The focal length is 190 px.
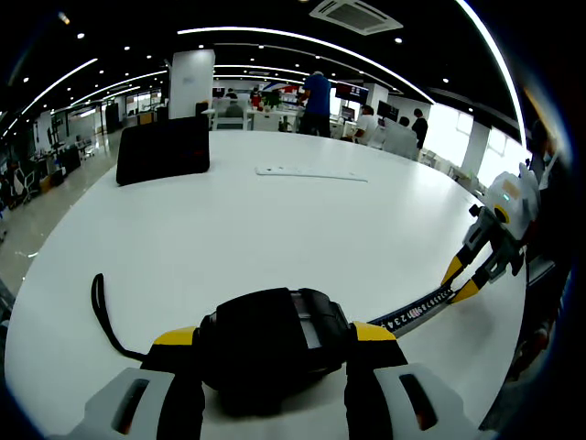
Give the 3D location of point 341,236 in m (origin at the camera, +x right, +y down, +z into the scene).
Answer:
(0.083, 0.001, 0.269)

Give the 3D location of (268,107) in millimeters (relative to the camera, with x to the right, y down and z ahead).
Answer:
(-274, -2381, 3097)

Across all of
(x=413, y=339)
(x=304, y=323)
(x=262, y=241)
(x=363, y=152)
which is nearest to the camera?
(x=304, y=323)

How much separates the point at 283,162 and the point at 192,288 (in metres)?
0.412

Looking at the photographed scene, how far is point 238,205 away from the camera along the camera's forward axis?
0.297 metres

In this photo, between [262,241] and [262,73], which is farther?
[262,73]

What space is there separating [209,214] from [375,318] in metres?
0.250

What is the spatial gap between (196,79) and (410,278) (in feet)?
19.277

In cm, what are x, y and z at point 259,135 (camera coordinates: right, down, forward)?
(-10.7, -44.9, 79.5)

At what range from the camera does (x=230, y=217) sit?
269 mm

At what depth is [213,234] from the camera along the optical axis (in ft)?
0.779

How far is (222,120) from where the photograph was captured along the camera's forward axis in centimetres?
241.6

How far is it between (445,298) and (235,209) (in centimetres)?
31.9

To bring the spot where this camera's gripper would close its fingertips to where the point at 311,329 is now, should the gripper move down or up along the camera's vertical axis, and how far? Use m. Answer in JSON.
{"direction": "up", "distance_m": 0.021}

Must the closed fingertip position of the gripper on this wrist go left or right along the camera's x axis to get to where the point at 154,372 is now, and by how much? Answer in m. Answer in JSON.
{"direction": "left", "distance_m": 0.057}

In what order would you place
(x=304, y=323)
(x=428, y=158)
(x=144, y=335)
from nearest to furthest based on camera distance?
(x=304, y=323) < (x=144, y=335) < (x=428, y=158)

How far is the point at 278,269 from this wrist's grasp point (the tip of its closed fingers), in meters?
0.095

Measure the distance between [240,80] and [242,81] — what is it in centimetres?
7.1

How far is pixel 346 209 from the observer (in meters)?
0.333

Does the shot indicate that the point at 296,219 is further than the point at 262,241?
Yes

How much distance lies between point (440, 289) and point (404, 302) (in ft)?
0.211

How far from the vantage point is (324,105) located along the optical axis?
96.38 inches

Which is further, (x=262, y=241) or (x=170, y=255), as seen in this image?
(x=262, y=241)

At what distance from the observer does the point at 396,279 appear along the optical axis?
213 mm

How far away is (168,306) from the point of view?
150 mm

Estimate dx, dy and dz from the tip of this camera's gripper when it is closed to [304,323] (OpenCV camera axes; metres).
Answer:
(0.005, -0.024, -0.044)

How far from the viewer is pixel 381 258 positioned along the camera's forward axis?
23.9 centimetres
